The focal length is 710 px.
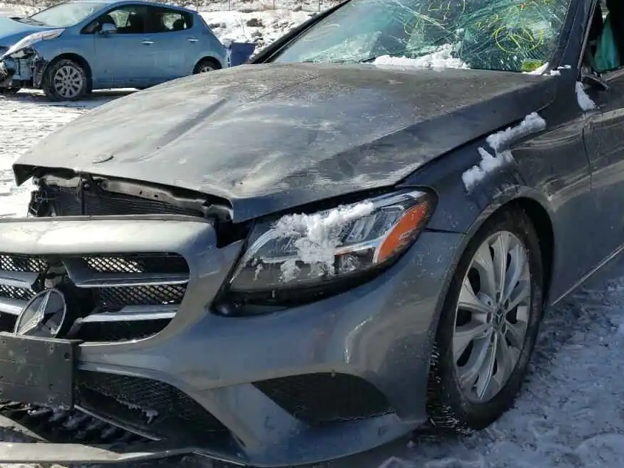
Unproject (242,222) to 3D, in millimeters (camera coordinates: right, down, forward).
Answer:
(-181, -32, 1860)

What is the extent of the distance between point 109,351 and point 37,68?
8.97 metres

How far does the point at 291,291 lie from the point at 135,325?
16.8 inches

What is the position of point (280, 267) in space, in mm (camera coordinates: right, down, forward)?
(-79, 85, 1825)

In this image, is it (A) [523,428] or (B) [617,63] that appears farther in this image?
(B) [617,63]

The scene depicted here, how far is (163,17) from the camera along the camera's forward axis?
11.2m

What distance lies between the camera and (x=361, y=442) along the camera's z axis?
6.25 ft

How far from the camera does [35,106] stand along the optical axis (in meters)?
9.51

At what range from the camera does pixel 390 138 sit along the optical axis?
212 centimetres

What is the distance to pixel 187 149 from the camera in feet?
7.06

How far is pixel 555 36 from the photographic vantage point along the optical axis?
113 inches

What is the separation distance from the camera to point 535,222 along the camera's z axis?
2.46m

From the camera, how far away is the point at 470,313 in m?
2.20

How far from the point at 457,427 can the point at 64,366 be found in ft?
3.78

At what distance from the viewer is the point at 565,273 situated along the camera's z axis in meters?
2.66

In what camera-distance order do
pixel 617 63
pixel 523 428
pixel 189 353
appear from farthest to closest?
1. pixel 617 63
2. pixel 523 428
3. pixel 189 353

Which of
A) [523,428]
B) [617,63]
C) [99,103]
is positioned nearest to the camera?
[523,428]

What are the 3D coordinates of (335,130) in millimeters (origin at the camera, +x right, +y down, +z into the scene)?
(74, -324, 2200)

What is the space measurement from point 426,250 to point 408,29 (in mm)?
1676

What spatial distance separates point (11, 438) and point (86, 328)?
1.92ft

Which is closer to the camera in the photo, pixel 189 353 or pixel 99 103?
pixel 189 353

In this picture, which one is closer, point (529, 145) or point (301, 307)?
point (301, 307)

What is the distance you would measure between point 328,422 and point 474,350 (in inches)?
23.1
